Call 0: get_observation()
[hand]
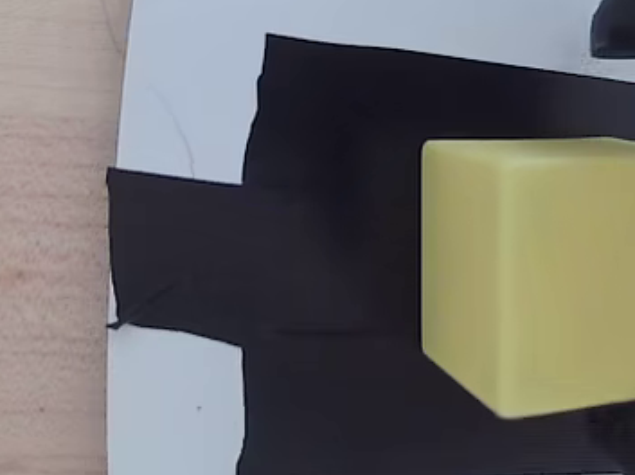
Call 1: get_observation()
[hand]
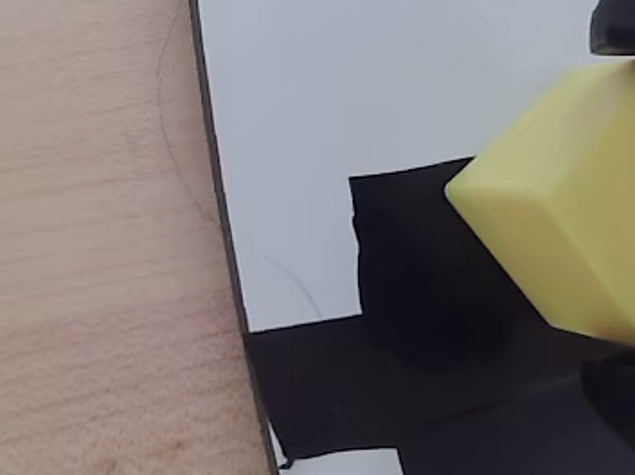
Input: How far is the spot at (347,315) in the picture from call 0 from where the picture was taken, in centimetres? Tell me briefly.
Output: Looks like 15.0 cm.
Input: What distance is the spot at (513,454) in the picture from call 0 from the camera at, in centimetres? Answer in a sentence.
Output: It's about 15.7 cm away.
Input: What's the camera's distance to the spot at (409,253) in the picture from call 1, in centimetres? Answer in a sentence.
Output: Its depth is about 15.1 cm.
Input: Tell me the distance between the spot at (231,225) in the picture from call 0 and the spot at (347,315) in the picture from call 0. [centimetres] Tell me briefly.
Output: Straight line: 3.5 cm.
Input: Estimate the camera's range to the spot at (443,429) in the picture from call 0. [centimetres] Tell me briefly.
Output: Around 15.5 cm.
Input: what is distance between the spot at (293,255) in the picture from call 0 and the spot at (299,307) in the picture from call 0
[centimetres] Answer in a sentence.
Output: That's roughly 1.2 cm.
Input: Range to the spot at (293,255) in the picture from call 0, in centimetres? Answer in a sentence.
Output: I'd say 14.8 cm.
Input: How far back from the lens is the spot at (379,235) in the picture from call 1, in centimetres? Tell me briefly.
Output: Depth: 14.9 cm.
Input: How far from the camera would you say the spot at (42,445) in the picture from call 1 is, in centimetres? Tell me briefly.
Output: 14.4 cm or so.
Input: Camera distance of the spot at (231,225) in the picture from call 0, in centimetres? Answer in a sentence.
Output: The spot at (231,225) in the picture from call 0 sits about 14.7 cm away.
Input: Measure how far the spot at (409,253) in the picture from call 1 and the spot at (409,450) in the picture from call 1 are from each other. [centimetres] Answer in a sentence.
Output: I get 4.8 cm.
